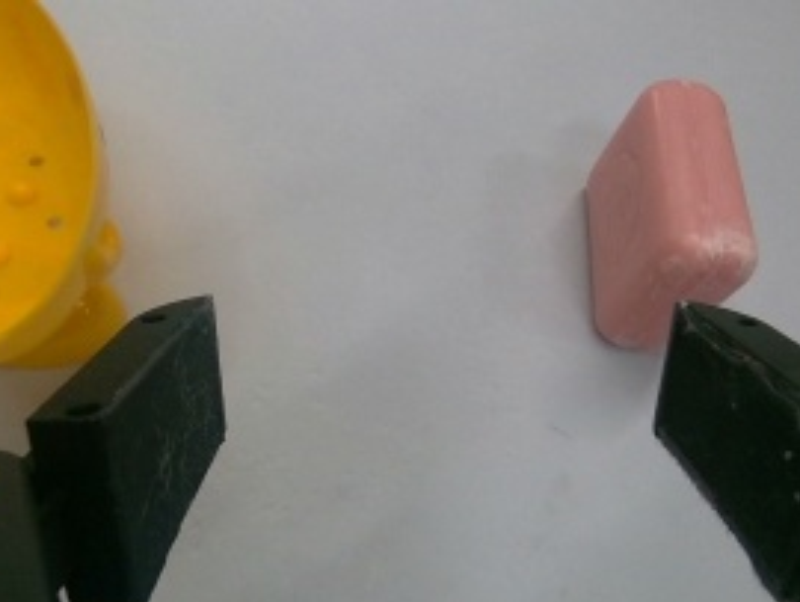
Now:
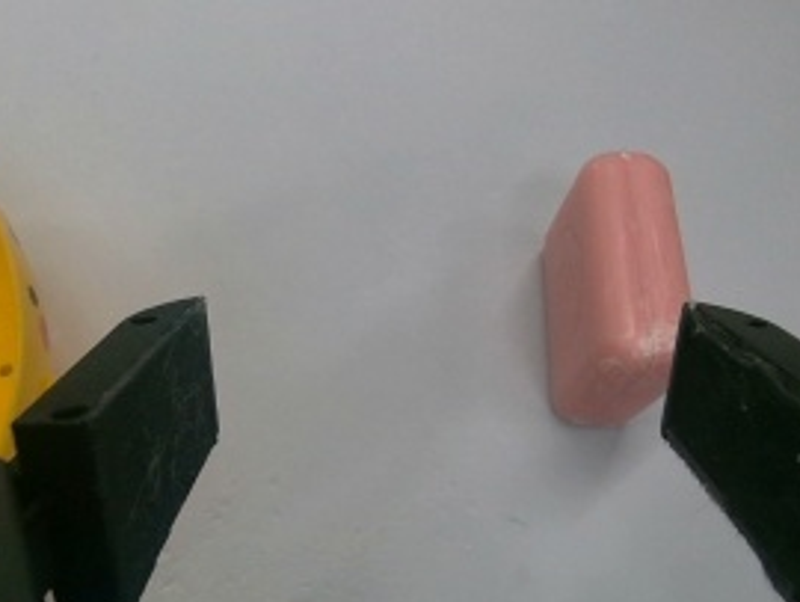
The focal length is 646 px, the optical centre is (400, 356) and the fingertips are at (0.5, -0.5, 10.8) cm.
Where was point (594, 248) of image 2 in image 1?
[655, 159]
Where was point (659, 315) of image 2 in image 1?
[721, 219]
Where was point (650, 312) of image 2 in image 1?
[713, 216]
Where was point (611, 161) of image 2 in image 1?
[671, 87]
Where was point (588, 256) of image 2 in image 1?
[648, 167]
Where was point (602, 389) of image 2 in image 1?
[658, 294]
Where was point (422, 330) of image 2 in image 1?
[467, 247]
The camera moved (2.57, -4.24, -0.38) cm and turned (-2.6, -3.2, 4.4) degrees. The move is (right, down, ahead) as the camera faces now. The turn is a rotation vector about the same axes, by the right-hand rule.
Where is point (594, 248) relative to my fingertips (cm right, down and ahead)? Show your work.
In image 1: (655, 159)
Lens distortion: small
With the camera's turn undone = (655, 159) rotated by (2.6, 3.2, -4.4) degrees = (684, 100)
Parallax in y = 100 - 248 = -148 px
Pixels from centre = 100 - 356 = -256 px
Depth = (focal length * move down - pixels from centre * move ahead) / parallax = (646 * (-4.24) - (-256) * (-0.38)) / (-148) = (-2739.04 - 97.28) / (-148) = -2836.32 / (-148) = 19.2 cm
Right of the camera = (x - centre x) * depth / focal length = (594 - 400) * 19.2 / 646 = 5.8 cm
Down from the camera = (y - centre y) * depth / focal length = (248 - 356) * 19.2 / 646 = -3.2 cm
Offset = (right, down, depth) - fingertips = (5.8, -3.2, 19.2) - (0.5, -0.5, 10.8) = (5.3, -2.7, 8.4) cm
Would the fingertips close on that exact spot? no
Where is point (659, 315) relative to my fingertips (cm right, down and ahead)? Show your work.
In image 1: (721, 219)
Lens distortion: small
With the camera's turn undone = (721, 219) rotated by (2.6, 3.2, -4.4) degrees = (758, 157)
Parallax in y = 157 - 315 = -158 px
Pixels from centre = 157 - 356 = -199 px
Depth = (focal length * move down - pixels from centre * move ahead) / parallax = (646 * (-4.24) - (-199) * (-0.38)) / (-158) = (-2739.04 - 75.62) / (-158) = -2814.66 / (-158) = 17.8 cm
Right of the camera = (x - centre x) * depth / focal length = (659 - 400) * 17.8 / 646 = 7.1 cm
Down from the camera = (y - centre y) * depth / focal length = (315 - 356) * 17.8 / 646 = -1.1 cm
Offset = (right, down, depth) - fingertips = (7.1, -1.1, 17.8) - (0.5, -0.5, 10.8) = (6.6, -0.6, 7.0) cm
Would the fingertips close on that exact spot? no
